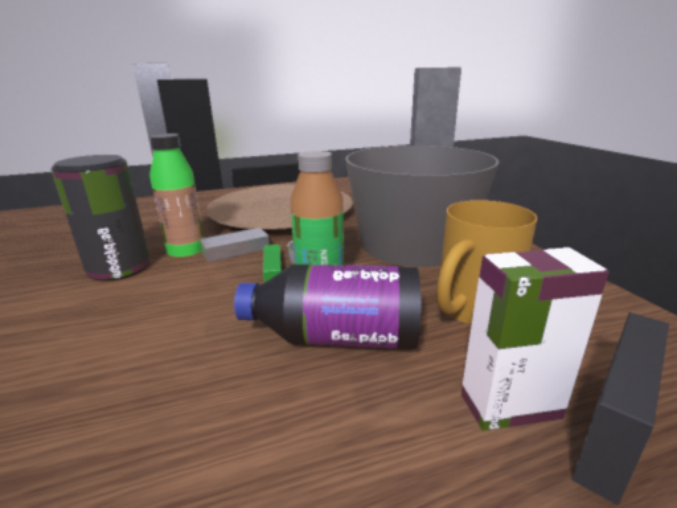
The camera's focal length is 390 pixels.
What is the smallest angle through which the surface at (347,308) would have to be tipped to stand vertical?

28°

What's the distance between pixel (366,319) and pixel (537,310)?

11.1 centimetres

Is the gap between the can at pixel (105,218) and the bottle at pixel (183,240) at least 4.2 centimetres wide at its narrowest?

No

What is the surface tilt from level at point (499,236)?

90°

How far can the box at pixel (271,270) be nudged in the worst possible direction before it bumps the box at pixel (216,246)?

1.6 centimetres

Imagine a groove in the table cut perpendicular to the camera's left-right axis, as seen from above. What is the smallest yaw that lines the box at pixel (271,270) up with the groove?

8°

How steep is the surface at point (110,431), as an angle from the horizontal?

0°

